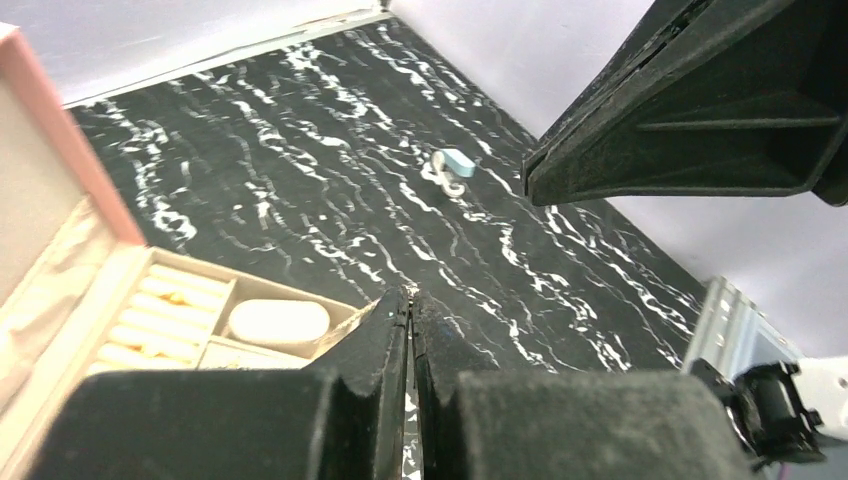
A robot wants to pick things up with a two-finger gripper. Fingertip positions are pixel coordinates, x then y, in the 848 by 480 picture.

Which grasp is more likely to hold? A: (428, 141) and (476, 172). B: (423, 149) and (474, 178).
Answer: B

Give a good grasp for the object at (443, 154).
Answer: [[440, 144], [461, 193]]

